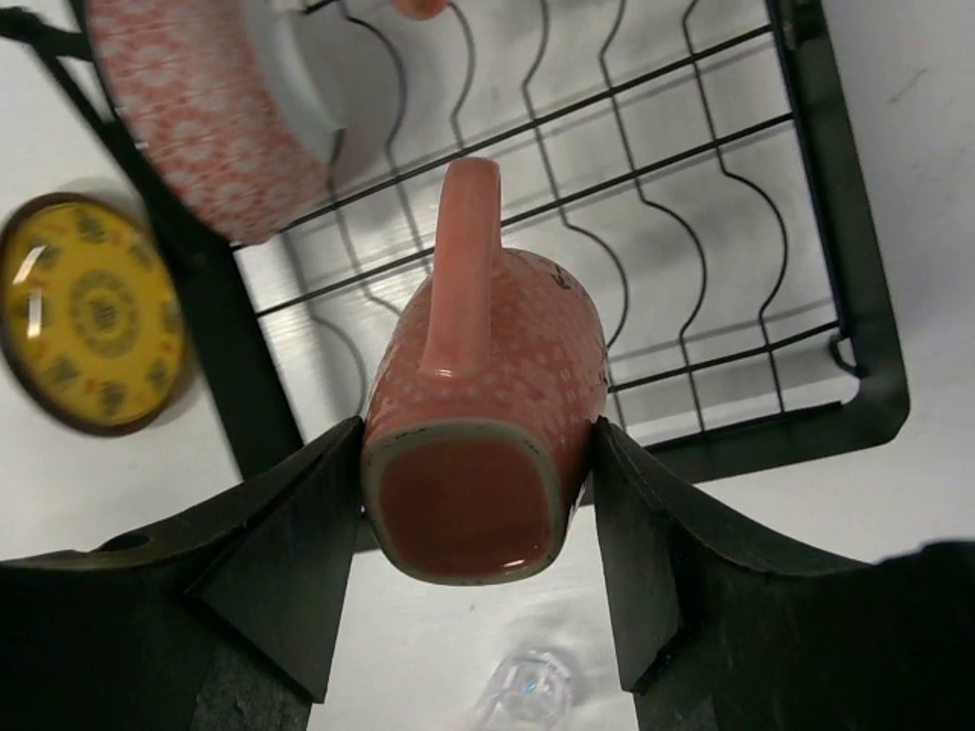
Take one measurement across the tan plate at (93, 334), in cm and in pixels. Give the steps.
True size: about 14.9 cm
Opposite edges: (94, 200), (94, 433)
Size in the image = 433 - 200 = 233 px
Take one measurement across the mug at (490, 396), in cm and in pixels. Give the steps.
True size: about 8.4 cm
Opposite edges: (429, 580), (537, 257)
Size in the image = sqrt((537 - 429)^2 + (580 - 257)^2) = 341 px
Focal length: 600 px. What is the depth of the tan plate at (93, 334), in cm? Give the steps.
Distance from the camera = focal length * true size / size in the image = 600 * 14.9 / 233 = 38.4 cm
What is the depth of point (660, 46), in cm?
26.3
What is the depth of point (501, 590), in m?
0.349
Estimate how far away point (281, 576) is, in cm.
9.0
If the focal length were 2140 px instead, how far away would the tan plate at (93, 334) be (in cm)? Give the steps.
Distance from the camera = focal length * true size / size in the image = 2140 * 14.9 / 233 = 136.8 cm
